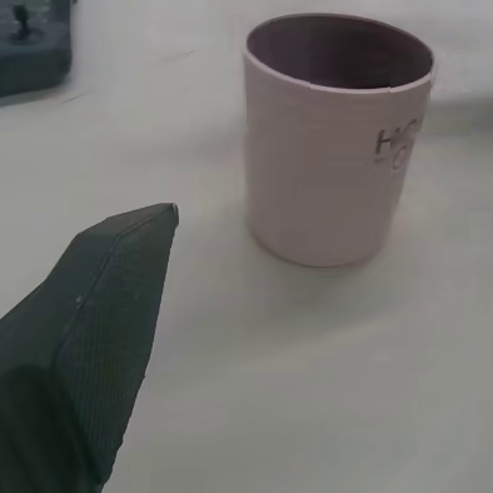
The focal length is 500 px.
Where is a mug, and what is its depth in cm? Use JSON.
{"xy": [339, 137], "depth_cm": 18.3}
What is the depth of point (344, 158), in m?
0.190
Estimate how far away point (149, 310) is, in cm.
8.5
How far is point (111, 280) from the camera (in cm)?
6.9
